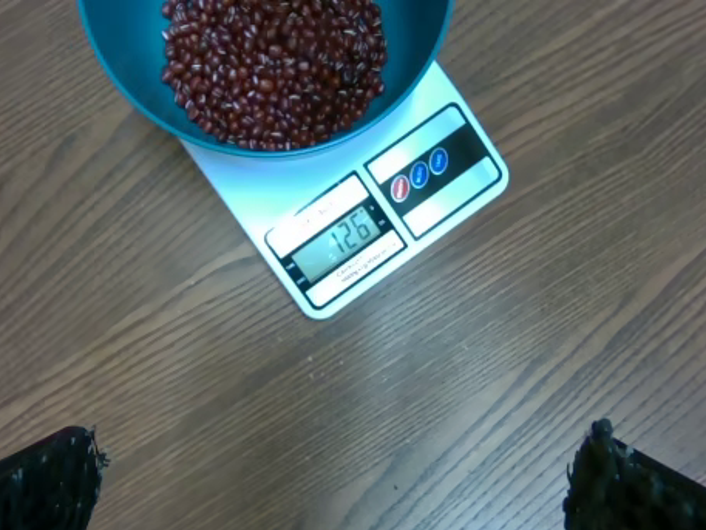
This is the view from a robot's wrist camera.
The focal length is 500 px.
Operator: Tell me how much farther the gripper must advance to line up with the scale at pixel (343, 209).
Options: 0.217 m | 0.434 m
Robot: 0.217 m
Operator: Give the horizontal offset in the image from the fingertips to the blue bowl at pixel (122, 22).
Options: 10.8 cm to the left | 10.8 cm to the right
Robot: 10.8 cm to the left
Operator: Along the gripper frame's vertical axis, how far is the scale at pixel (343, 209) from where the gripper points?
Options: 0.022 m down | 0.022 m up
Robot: 0.022 m down
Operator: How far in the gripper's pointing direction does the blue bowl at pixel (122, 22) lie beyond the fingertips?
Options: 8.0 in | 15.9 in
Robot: 8.0 in
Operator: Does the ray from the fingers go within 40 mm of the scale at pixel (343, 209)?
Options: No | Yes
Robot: Yes
